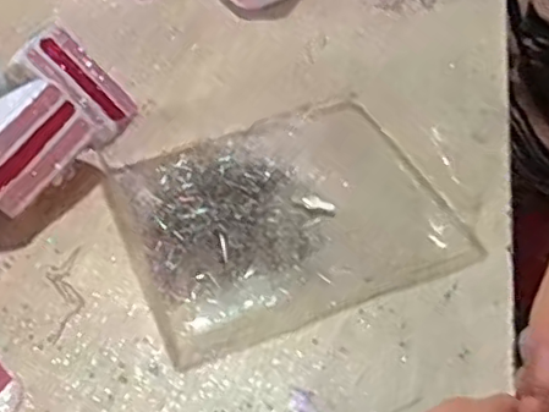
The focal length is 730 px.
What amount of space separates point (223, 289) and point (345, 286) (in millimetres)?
75

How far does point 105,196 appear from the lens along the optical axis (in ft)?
1.64

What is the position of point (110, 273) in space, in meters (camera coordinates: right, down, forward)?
(-0.103, 0.042, 0.455)

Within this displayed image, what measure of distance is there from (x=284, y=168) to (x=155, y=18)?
22.5cm

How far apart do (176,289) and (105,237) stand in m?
0.07

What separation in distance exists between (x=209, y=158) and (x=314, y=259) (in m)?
0.12

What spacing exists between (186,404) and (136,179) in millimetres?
178

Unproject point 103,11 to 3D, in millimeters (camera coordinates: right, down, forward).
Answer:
(-156, -177, 667)

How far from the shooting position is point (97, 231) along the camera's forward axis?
480 mm

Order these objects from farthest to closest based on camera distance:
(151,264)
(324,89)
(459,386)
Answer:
(324,89) → (151,264) → (459,386)

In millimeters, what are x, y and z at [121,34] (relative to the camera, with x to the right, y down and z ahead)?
(-135, -151, 644)

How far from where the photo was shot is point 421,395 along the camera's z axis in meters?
0.40

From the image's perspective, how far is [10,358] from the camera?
0.41 metres

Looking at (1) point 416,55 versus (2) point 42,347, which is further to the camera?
(1) point 416,55

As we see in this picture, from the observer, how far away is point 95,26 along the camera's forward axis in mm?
652

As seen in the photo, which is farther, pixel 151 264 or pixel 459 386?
pixel 151 264

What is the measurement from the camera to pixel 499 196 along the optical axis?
0.50m

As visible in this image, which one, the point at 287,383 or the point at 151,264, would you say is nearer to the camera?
the point at 287,383

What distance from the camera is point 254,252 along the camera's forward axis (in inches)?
18.04

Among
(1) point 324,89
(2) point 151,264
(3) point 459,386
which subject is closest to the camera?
(3) point 459,386

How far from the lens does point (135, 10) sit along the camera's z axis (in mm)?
664

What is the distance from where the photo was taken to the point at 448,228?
1.563 feet

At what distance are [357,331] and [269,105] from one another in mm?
213
